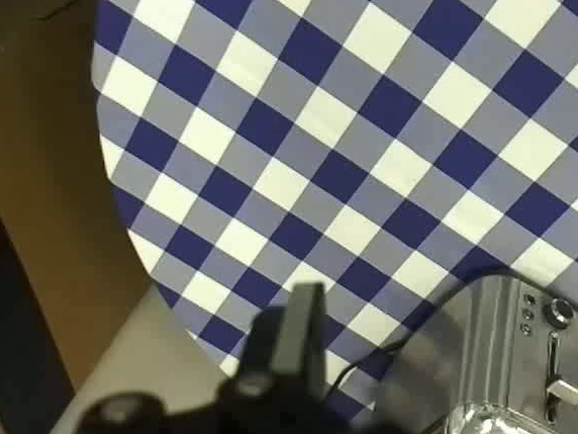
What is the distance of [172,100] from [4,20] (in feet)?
1.934

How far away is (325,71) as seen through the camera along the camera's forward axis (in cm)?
63.3

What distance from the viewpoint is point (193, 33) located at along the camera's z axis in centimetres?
65.1

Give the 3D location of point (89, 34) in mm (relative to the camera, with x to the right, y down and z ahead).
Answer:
(-321, -297, 1269)

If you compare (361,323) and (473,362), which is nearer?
(473,362)

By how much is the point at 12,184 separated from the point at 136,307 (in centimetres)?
41.7

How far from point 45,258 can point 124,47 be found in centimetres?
58.6

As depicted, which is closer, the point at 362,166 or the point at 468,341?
the point at 468,341

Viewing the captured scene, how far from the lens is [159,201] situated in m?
0.764

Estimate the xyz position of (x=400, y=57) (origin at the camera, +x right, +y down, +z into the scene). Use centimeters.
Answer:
(9.3, -13.2, 60.6)

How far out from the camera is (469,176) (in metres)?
0.646

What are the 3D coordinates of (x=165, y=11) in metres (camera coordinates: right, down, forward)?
(-0.103, -0.174, 0.649)

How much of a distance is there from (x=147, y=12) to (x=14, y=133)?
1.729 ft

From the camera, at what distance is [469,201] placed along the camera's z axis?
659 millimetres

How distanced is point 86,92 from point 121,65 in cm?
60.1

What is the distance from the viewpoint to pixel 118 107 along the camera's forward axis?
71.6 centimetres

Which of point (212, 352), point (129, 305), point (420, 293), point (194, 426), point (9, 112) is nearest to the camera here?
point (194, 426)

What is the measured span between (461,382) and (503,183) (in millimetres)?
178

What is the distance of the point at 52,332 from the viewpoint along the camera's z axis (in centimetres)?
120.1

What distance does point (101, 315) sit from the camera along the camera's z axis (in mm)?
1328

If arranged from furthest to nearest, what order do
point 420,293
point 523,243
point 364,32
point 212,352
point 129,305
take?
point 129,305 → point 212,352 → point 420,293 → point 523,243 → point 364,32

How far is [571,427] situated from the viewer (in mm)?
567

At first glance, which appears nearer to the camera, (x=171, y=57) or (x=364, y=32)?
(x=364, y=32)
